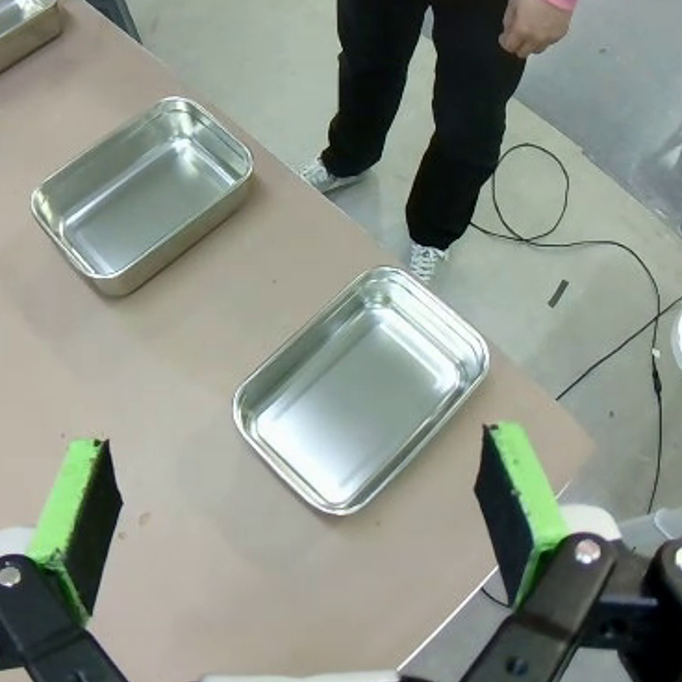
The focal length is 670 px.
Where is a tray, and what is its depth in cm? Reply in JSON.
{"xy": [362, 388], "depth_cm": 54.7}
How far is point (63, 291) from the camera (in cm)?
59.6
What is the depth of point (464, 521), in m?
0.492
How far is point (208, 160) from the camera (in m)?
0.648
